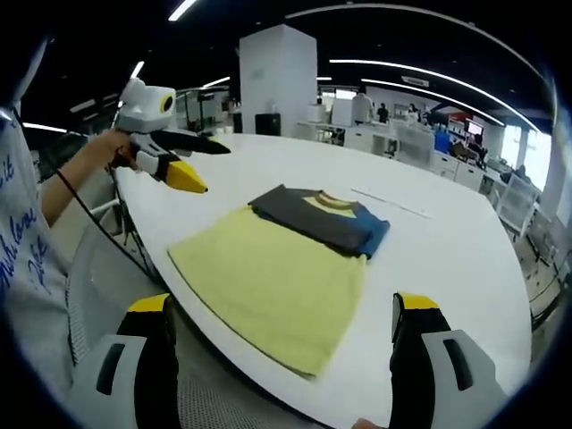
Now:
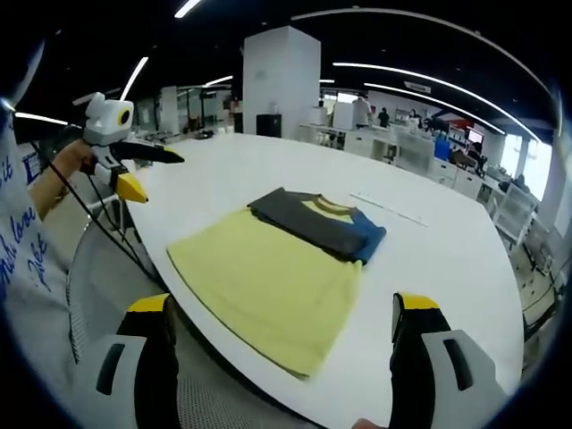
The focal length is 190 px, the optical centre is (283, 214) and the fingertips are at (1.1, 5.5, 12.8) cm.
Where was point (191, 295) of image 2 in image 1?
[192, 294]
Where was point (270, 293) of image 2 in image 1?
[273, 291]
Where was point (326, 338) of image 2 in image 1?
[332, 335]
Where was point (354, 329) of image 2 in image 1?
[360, 325]
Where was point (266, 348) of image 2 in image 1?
[270, 347]
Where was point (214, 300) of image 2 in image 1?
[215, 300]
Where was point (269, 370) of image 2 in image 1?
[273, 370]
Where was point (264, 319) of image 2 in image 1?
[266, 317]
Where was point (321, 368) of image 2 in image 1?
[327, 366]
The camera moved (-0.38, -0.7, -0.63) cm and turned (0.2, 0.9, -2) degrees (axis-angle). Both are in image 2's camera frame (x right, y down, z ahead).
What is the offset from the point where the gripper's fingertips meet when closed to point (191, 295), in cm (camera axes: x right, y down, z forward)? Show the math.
In image 1: (192, 294)
Lens distortion: too large to triangulate
Estimated depth ≈ 27.3 cm
Right of the camera ≈ -15.6 cm
Down from the camera ≈ 13.7 cm
From the fingertips = (right, down, depth) − fingertips = (-15.6, 13.7, 27.3) − (1.1, 5.5, 12.8) = (-16.7, 8.2, 14.5) cm
Between the fingers? no
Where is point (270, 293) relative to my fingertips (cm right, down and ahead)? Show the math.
In image 1: (273, 291)
Lens distortion: small
With the camera's turn undone = (273, 291) rotated by (-0.2, -0.9, 2) degrees = (267, 291)
Shift in x = 267 − 270 = -3 px, too small to triangulate
Estimated depth ≈ 29.0 cm
Right of the camera ≈ -2.1 cm
Down from the camera ≈ 12.9 cm
From the fingertips = (right, down, depth) − fingertips = (-2.1, 12.9, 29.0) − (1.1, 5.5, 12.8) = (-3.2, 7.4, 16.2) cm
Between the fingers? no
